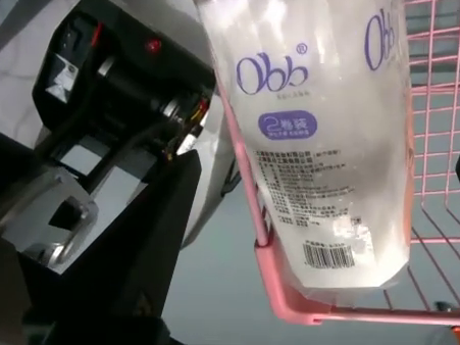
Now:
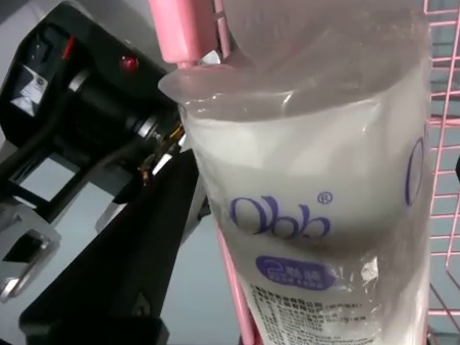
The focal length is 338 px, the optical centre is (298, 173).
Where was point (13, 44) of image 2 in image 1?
[48, 34]
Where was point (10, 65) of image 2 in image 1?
[45, 55]
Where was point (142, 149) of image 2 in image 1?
[165, 133]
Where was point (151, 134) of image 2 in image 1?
[173, 117]
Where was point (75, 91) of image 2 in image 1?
[104, 76]
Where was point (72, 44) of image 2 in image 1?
[100, 30]
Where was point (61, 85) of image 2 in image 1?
[91, 71]
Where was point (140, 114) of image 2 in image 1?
[163, 97]
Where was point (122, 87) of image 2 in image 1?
[147, 70]
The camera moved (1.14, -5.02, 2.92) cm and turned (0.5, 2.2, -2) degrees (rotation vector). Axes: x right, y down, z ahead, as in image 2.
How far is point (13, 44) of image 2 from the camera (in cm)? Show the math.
In image 1: (48, 34)
Lens distortion: small
With the camera's turn undone = (48, 34) rotated by (-0.5, -2.2, 2) degrees = (33, 24)
Shift in x = 33 − 13 = 20 px
Pixels from centre = 33 − 298 = -265 px
Depth = (focal length × move right − pixels from centre × move ahead) / shift = (338 × 1.14 − (-265) × 2.92) / 20 = (385.32 − (-773.8)) / 20 = 1159.12 / 20 = 58.0 cm
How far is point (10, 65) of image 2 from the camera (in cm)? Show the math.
In image 1: (45, 55)
Lens distortion: small
With the camera's turn undone = (45, 55) rotated by (-0.5, -2.2, 2) degrees = (29, 46)
Shift in x = 29 − 10 = 19 px
Pixels from centre = 29 − 298 = -269 px
Depth = (focal length × move right − pixels from centre × move ahead) / shift = (338 × 1.14 − (-269) × 2.92) / 19 = (385.32 − (-785.48)) / 19 = 1170.8 / 19 = 61.6 cm
